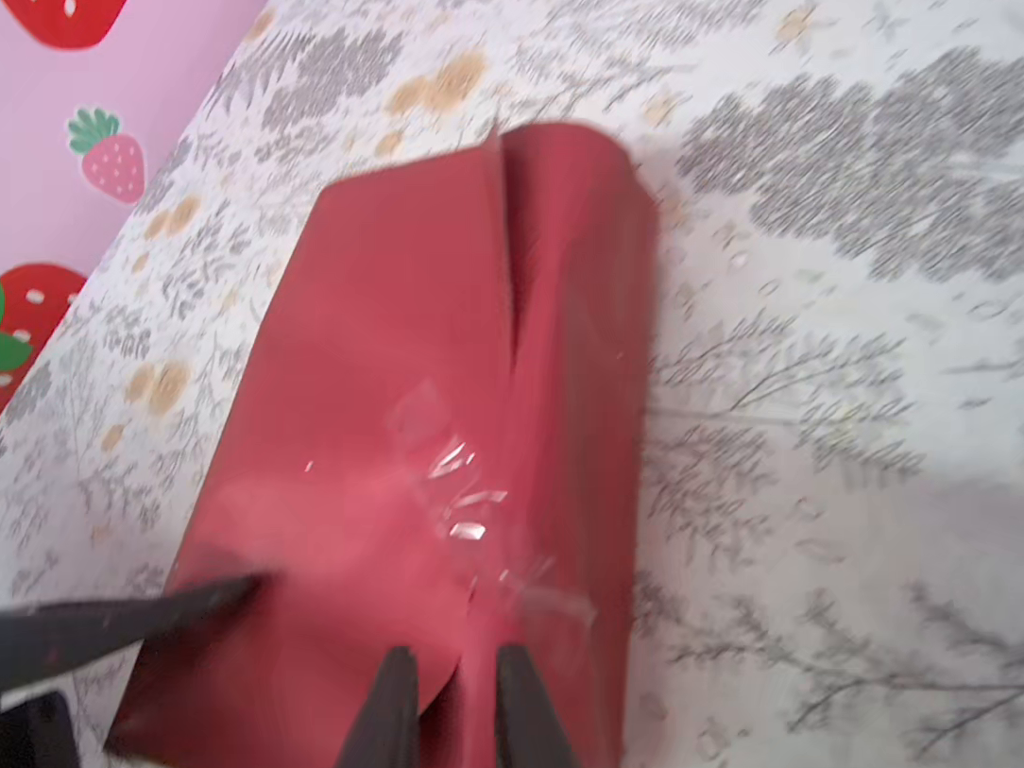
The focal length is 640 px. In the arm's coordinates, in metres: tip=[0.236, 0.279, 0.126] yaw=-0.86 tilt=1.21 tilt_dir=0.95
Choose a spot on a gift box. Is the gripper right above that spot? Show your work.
Gift box: at (418, 487)
Going straight down, the gripper lands at: (685, 761)
Gap right in the image ~ -0.033 m
Gap up in the image ~ 0.052 m
Image right, in the arm's axes = (cos(yaw), sin(yaw)) = (cos(-0.86), sin(-0.86)) = (0.652, -0.758)
Image up, in the arm's axes = (-sin(yaw), cos(yaw)) = (0.758, 0.652)
Move = gap right * image right + gap up * image up = -0.033 * (0.652, -0.758) + 0.052 * (0.758, 0.652) = (0.018, 0.059) m
New position = tip + move = (0.236, 0.279) + (0.018, 0.059) = (0.254, 0.338) m
Length of the move = sqrt(0.018**2 + 0.059**2) = 0.062 m
Lined up (within 0.02 m)? 0.062 >= 0.02, so no
